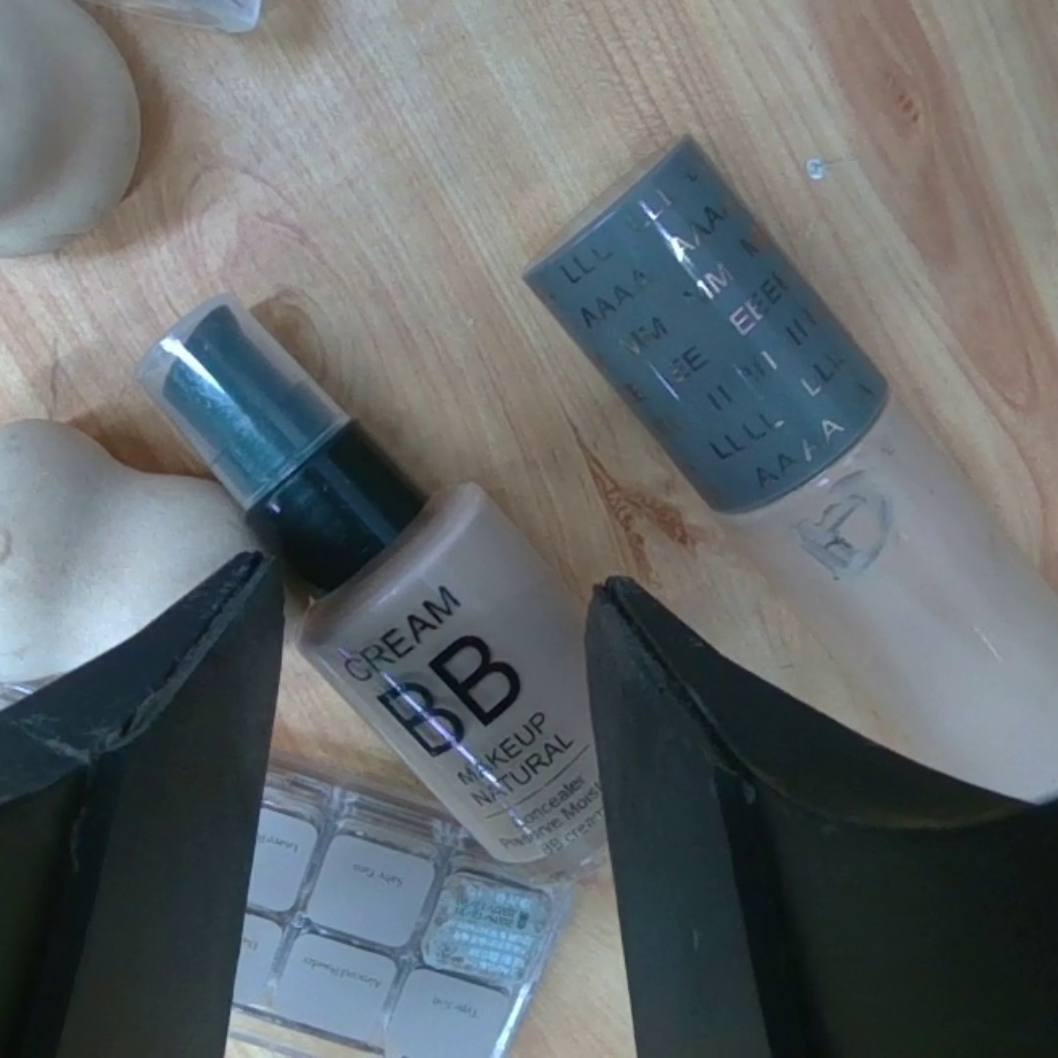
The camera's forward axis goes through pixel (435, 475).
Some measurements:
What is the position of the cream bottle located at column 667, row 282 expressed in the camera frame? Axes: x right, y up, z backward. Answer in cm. (3.0, 2.5, -13.4)
